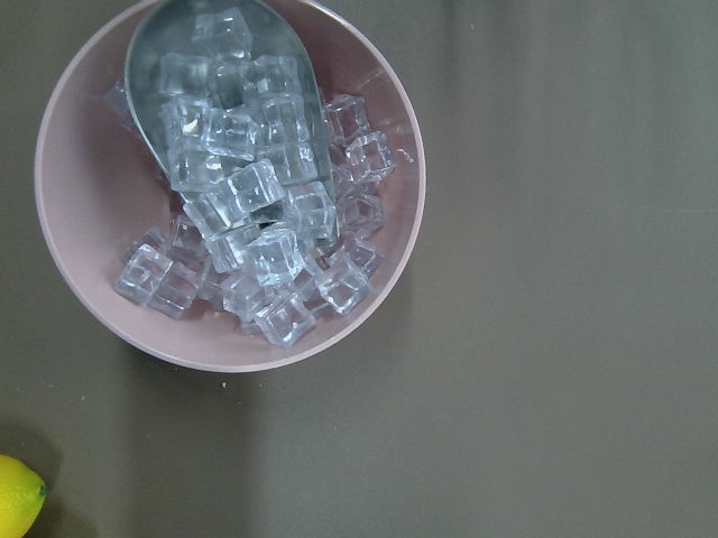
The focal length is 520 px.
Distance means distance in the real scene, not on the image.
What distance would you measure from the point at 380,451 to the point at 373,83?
247 mm

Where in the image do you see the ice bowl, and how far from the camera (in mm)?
(376, 281), 289 mm

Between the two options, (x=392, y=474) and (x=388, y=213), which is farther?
(x=392, y=474)

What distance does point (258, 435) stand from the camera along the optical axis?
36.7cm

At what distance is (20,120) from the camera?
1.173ft

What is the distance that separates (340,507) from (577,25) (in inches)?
14.95

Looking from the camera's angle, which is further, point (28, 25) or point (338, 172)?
point (28, 25)

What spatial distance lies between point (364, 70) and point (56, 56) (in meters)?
0.226

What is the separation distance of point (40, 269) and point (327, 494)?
255 mm

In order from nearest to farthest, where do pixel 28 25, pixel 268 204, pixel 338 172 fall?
1. pixel 268 204
2. pixel 338 172
3. pixel 28 25

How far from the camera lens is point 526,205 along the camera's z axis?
0.366 m

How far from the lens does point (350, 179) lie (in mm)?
315

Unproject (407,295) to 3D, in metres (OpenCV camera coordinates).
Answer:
(0.033, 0.020, 0.365)

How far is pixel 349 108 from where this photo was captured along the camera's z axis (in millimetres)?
311

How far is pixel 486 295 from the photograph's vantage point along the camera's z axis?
14.45 inches

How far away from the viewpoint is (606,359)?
0.371 meters

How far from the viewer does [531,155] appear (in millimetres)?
365

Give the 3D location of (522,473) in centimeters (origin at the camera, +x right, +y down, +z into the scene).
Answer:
(11.6, 14.8, 37.2)
